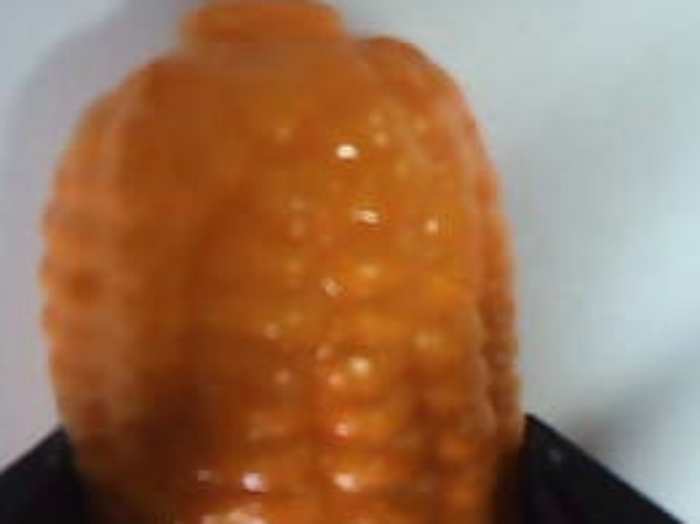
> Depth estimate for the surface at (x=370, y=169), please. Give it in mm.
111 millimetres.
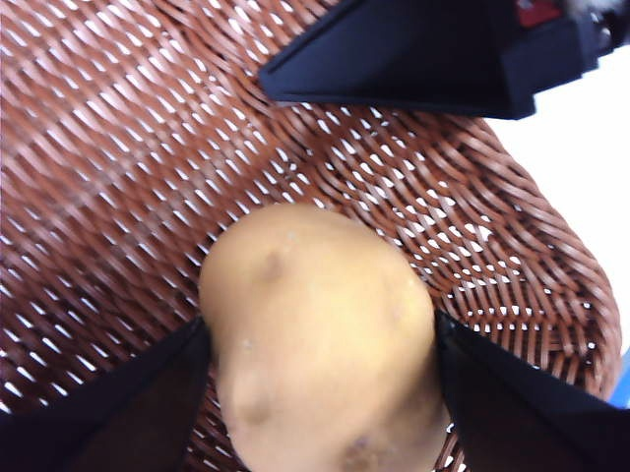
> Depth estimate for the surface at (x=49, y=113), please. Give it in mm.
168 millimetres.
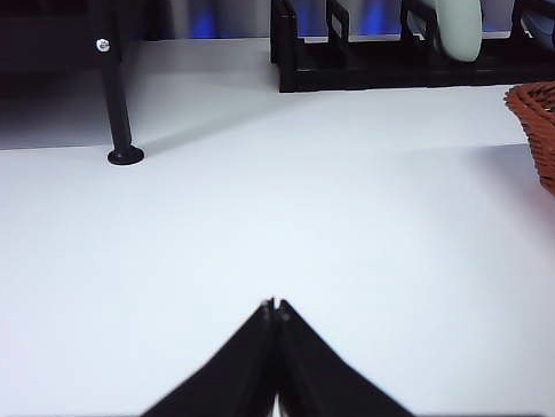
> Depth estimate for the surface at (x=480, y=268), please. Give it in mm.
317 millimetres.
